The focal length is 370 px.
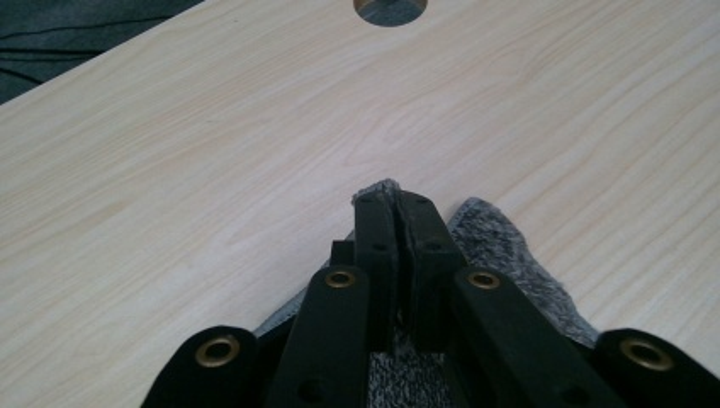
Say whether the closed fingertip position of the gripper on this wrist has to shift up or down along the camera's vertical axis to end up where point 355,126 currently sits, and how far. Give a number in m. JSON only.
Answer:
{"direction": "up", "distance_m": 0.052}

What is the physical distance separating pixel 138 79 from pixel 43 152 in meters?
0.070

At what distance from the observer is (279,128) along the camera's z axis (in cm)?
21.5

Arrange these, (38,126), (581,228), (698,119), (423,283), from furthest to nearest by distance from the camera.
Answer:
(38,126)
(698,119)
(581,228)
(423,283)

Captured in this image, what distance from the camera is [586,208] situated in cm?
18.6

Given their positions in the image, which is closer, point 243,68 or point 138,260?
point 138,260

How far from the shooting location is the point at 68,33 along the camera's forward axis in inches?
45.30

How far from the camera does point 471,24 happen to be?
23.8 cm

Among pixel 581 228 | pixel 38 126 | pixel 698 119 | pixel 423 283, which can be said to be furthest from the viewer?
pixel 38 126

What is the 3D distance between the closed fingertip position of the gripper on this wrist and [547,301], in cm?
9.7

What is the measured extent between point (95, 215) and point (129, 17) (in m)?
1.277

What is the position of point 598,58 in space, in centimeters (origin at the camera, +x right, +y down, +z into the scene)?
(14.5, -8.8, 22.2)

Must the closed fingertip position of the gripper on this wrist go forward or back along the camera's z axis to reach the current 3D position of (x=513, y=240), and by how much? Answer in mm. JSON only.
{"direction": "forward", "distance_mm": 61}

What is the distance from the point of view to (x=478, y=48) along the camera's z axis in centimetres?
23.1

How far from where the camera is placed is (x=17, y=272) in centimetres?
18.9

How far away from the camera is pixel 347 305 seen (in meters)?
0.068

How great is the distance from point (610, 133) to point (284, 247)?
0.187 m

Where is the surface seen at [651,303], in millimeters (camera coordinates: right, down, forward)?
(133, 45, 166)

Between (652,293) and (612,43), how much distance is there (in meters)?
0.153

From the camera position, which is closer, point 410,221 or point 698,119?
point 410,221

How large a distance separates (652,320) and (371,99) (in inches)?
7.02

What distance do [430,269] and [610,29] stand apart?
0.240m

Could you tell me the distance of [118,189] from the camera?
20.5 cm

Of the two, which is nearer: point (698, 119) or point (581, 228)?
point (581, 228)

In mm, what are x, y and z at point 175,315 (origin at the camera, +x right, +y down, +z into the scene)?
(-89, 53, 176)

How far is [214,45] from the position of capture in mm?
244

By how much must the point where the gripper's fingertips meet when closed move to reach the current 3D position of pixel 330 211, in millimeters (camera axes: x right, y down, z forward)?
(-25, -4, 79)
